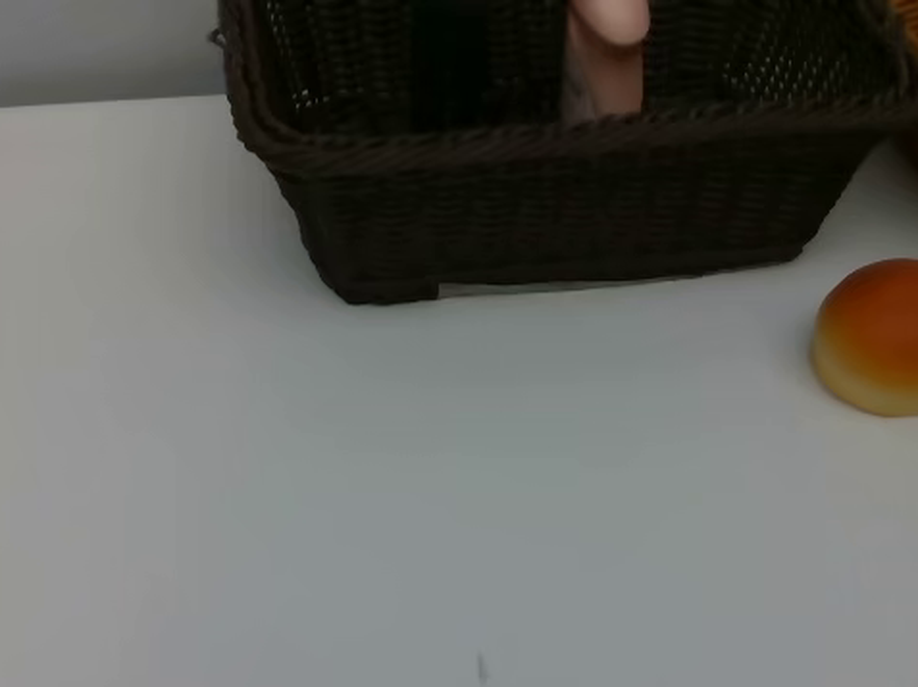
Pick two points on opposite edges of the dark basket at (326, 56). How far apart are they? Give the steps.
Physical size ≈ 26.1 cm
Opposite edges: (253, 151), (868, 151)
Apparent size = 868 - 253 = 615 px
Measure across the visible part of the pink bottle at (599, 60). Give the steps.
Physical size ≈ 3.7 cm
Opposite edges: (567, 59), (642, 63)
Apparent size = √((642 - 567)² + (63 - 59)²) = 75 px
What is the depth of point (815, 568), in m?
0.459
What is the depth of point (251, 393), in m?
0.510
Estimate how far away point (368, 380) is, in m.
0.517
